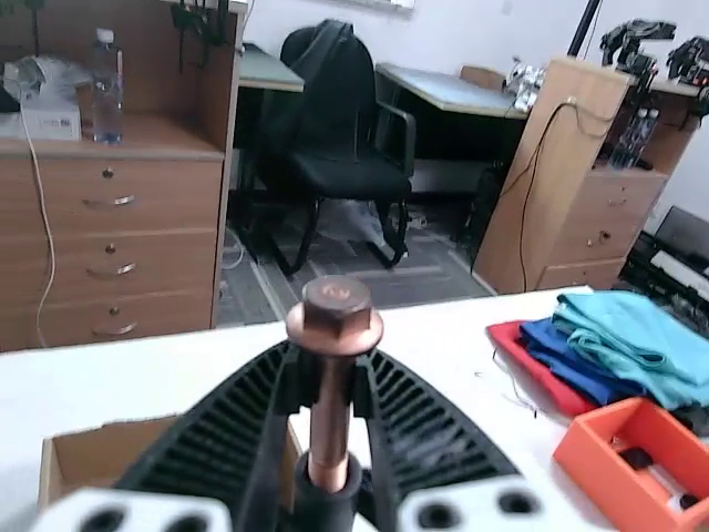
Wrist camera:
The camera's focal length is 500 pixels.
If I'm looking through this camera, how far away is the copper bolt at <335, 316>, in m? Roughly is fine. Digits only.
0.1

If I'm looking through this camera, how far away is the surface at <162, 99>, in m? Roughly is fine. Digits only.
1.2

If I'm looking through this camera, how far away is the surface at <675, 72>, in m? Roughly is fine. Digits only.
1.7

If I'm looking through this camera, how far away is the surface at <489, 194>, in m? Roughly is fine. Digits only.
2.2

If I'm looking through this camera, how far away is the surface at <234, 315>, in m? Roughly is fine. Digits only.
1.5

